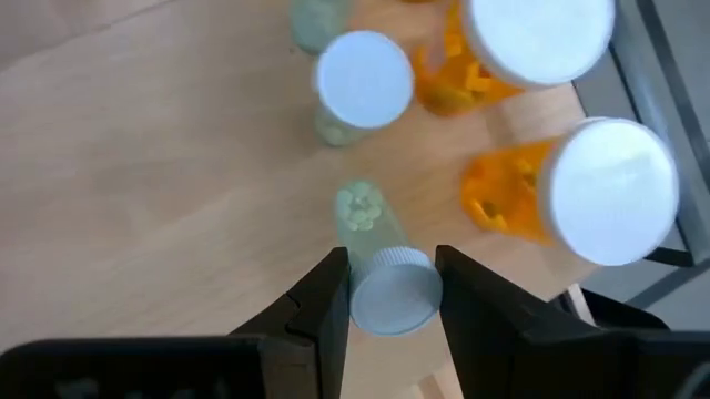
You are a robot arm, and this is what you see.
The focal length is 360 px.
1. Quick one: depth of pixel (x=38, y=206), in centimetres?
13.6
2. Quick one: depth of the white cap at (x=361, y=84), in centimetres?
9.6
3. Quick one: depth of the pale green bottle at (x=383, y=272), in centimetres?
9.1
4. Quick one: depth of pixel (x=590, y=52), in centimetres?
10.3
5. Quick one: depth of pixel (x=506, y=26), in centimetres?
9.8
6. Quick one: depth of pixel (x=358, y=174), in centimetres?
15.6
